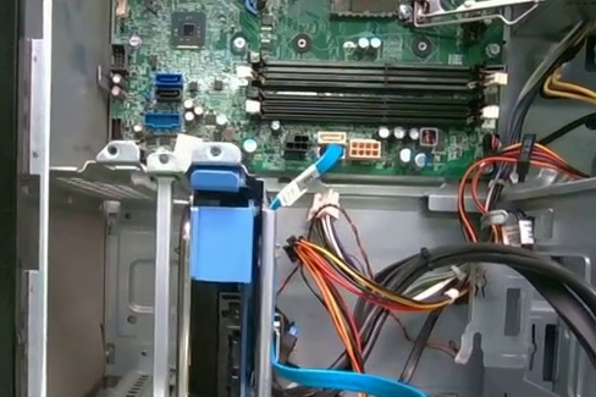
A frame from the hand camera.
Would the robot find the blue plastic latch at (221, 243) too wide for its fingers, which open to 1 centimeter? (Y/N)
Y

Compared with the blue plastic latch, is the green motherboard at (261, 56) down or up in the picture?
up

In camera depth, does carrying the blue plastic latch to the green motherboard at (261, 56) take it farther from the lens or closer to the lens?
farther

